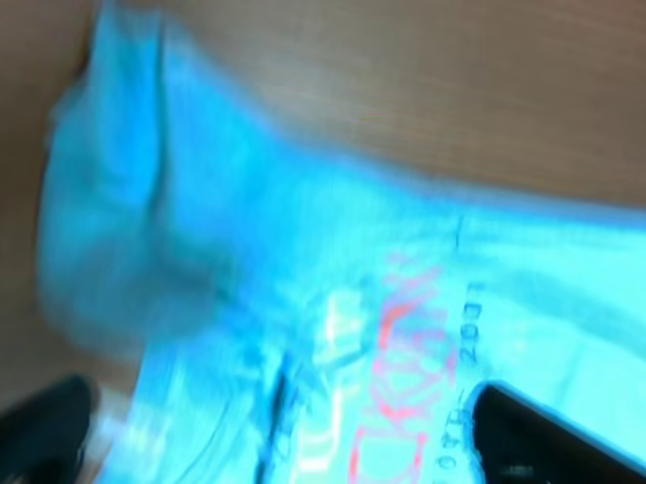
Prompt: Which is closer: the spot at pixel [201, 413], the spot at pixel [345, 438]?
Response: The spot at pixel [201, 413] is closest.

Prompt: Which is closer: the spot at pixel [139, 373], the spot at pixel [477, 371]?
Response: The spot at pixel [139, 373] is closest.

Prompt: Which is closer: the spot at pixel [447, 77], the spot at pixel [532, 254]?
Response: The spot at pixel [447, 77] is closest.

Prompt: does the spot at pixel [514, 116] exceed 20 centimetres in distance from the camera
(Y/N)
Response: Y

